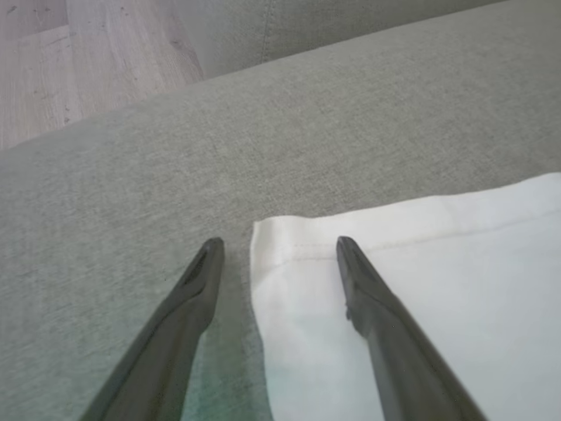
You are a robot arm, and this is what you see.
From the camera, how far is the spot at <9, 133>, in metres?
0.574 m
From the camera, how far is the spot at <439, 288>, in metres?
0.102 m
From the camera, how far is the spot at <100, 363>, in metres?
0.093 m
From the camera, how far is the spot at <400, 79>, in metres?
0.161 m
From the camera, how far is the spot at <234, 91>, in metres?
0.164 m
